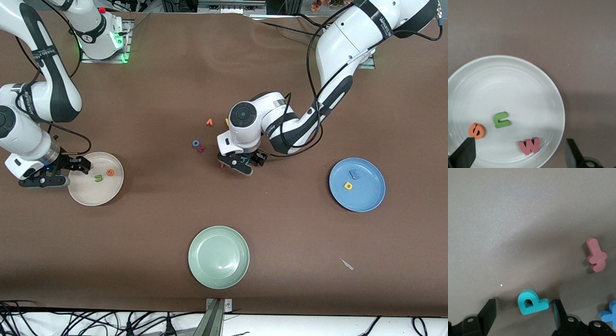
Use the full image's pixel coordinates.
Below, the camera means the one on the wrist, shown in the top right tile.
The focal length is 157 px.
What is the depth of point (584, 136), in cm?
27.3
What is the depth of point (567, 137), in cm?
27.2
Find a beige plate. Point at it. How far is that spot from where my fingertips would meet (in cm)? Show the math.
Where the fingertips would meet: at (521, 142), depth ~ 16.4 cm
Beige plate: at (463, 85), depth ~ 24.3 cm
Forward = object depth - fingertip depth = 24.3 - 16.4 = 7.9 cm
Right of the fingertips ~ -9.7 cm
Down from the fingertips ~ -6.0 cm
Straight-line distance = sqrt(forward**2 + right**2 + down**2) = sqrt(7.9**2 + (-9.7)**2 + (-6.0)**2) = 13.9 cm
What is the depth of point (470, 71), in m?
0.237
